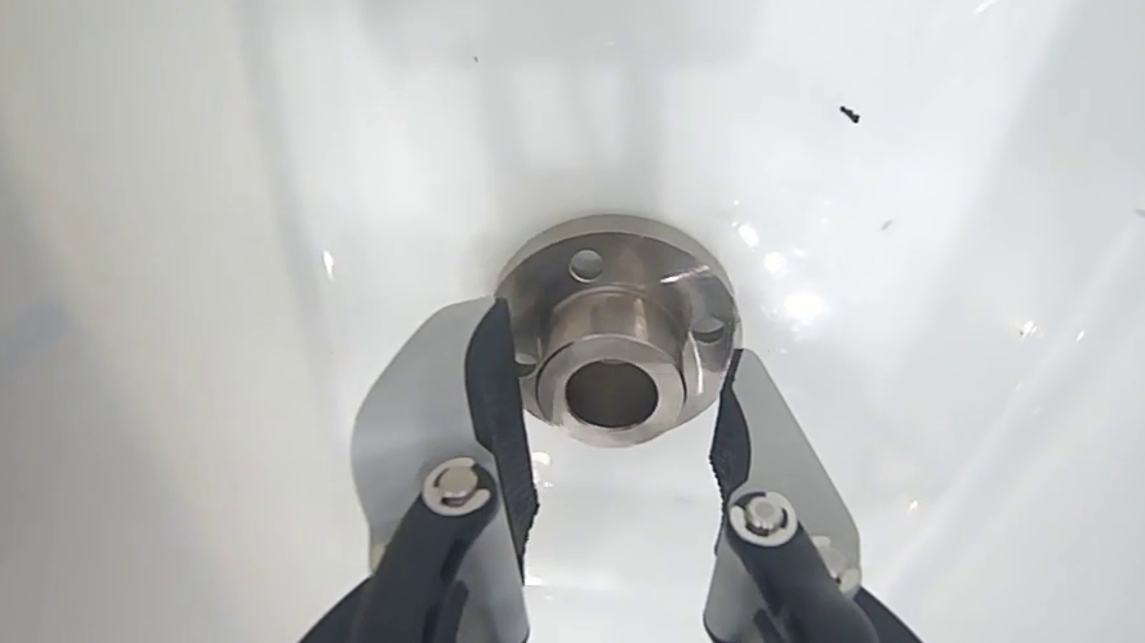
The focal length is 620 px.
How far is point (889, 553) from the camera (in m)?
0.20
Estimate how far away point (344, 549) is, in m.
0.20
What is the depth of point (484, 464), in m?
0.10
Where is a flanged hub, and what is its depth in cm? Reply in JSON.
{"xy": [611, 321], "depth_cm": 12.2}
